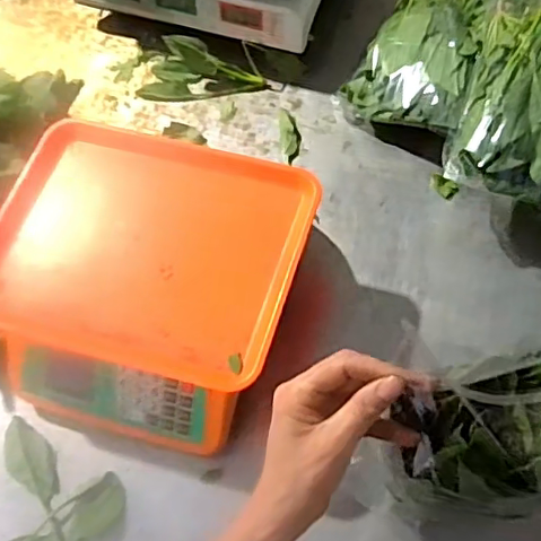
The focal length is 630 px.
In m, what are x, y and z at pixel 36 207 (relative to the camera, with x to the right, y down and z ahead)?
(-0.229, -0.063, 0.658)

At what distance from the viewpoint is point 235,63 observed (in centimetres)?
83.6

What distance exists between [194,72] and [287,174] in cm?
29.7

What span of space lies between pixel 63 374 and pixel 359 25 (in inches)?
23.84

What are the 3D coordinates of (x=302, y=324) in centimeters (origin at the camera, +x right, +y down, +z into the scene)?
(3.7, 5.9, 69.4)

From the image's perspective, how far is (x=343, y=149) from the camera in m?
0.79

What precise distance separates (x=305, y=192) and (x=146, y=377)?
23.6 centimetres

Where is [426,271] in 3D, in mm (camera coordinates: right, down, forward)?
(179, 1, 707)

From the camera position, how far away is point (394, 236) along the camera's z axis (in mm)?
728

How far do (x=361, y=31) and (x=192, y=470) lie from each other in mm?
623

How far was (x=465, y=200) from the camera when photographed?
73.9cm

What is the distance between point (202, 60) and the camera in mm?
828

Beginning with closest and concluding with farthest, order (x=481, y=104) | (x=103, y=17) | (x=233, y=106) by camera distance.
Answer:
(x=481, y=104), (x=233, y=106), (x=103, y=17)

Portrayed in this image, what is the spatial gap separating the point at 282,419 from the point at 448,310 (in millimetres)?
358

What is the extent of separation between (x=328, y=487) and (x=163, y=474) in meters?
0.31

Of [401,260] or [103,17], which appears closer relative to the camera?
[401,260]

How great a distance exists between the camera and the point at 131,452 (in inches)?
25.73

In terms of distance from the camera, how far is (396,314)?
684 mm

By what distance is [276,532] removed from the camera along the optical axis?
375 mm

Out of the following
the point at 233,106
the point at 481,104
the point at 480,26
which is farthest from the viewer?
the point at 233,106

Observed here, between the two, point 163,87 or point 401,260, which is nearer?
point 401,260

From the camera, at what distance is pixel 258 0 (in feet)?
2.59
